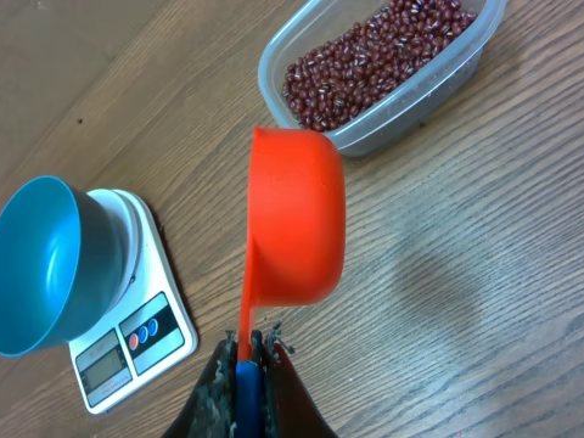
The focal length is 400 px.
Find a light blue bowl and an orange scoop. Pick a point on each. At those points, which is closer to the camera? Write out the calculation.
Light blue bowl: at (51, 268), depth ≈ 43.9 cm
Orange scoop: at (295, 174), depth ≈ 9.8 cm
Depths: 9.8 < 43.9
Closer: orange scoop
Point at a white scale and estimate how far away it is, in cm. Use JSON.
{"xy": [140, 340], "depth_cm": 37.8}
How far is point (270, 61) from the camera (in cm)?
30.4
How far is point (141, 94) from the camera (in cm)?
50.7
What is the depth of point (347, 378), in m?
0.287
